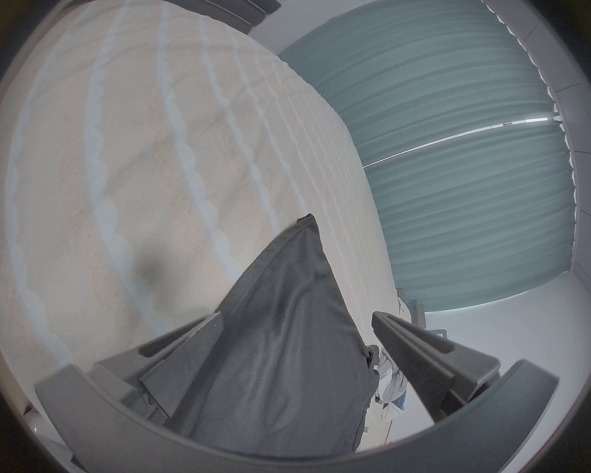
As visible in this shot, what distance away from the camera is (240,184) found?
6.47 inches

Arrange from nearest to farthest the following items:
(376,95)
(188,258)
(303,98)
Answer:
(188,258) → (303,98) → (376,95)

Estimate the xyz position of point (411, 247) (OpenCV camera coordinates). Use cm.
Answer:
(109.1, 10.0, 133.7)

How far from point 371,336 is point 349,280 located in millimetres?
258

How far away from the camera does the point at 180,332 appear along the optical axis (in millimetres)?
63

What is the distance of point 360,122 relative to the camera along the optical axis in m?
1.187

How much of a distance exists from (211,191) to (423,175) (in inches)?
61.38

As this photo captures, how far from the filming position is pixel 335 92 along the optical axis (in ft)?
3.849

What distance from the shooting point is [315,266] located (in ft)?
0.753

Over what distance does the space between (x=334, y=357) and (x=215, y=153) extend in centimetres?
33.1

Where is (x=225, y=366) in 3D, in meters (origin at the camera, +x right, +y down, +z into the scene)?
(-0.058, 0.107, 0.106)

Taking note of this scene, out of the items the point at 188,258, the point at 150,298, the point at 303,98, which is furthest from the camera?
the point at 303,98

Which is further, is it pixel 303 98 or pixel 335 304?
pixel 303 98

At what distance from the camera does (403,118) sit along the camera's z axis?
100.1 centimetres

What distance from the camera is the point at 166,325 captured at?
8.6cm

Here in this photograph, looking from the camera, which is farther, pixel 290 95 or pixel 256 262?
pixel 290 95

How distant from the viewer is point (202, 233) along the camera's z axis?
4.87 inches

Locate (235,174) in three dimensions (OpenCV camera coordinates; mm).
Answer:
(-64, -65, 161)

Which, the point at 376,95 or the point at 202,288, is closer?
the point at 202,288

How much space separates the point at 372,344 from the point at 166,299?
0.554 m

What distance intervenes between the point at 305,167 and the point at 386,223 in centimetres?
137.7

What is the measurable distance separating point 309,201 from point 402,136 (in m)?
1.394

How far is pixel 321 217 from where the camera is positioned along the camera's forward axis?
300 millimetres
